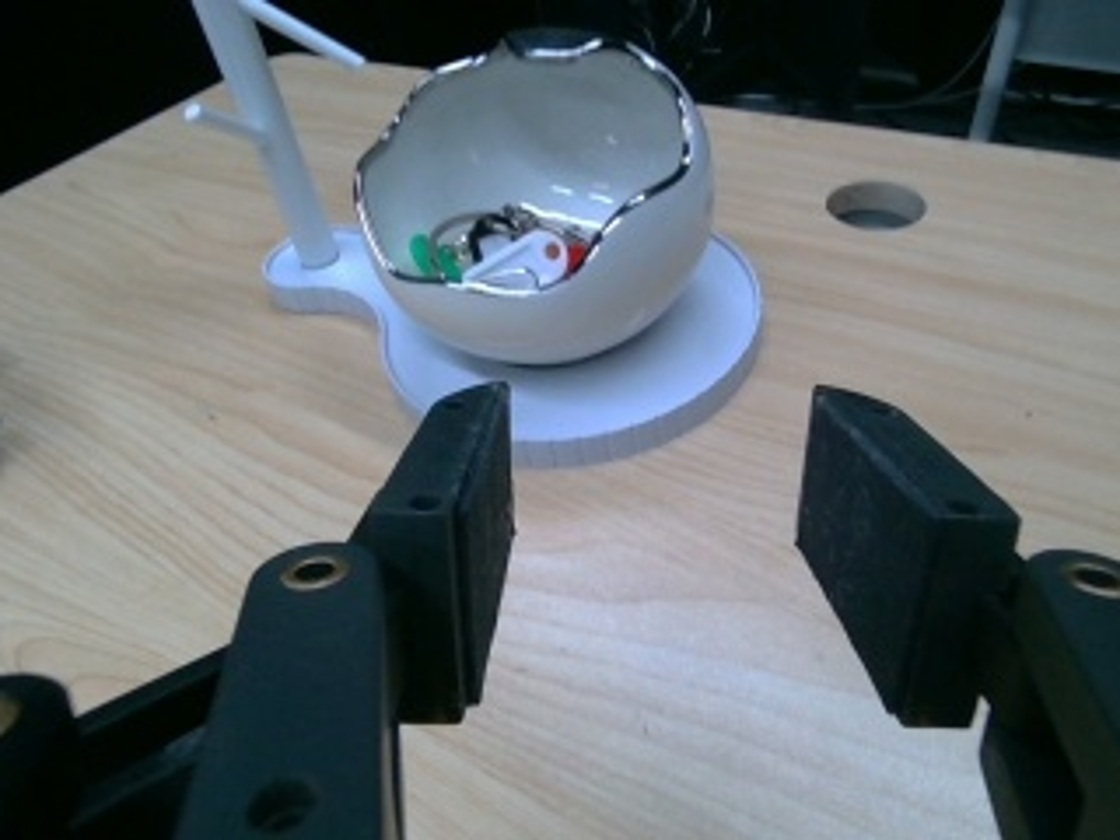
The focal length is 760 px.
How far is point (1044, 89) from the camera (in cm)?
178.7
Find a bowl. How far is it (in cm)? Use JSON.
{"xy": [533, 173], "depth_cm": 34.0}
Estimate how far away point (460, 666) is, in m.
0.076
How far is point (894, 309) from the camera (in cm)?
33.3
